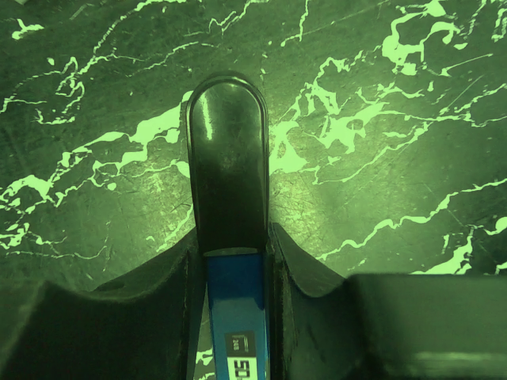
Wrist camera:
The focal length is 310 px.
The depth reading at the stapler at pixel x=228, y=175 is 10.5 cm.
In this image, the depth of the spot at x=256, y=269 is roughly 11.9 cm.
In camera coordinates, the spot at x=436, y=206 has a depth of 17.6 cm.
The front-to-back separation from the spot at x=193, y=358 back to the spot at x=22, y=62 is 6.6 cm.
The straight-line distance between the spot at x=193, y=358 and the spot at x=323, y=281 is 5.0 cm.
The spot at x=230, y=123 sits 9.9 cm from the camera.
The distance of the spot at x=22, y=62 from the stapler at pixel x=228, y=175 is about 14.1 cm.
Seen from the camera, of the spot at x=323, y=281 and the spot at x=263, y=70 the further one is the spot at x=263, y=70.
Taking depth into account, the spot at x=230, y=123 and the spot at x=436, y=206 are 13.9 cm apart.
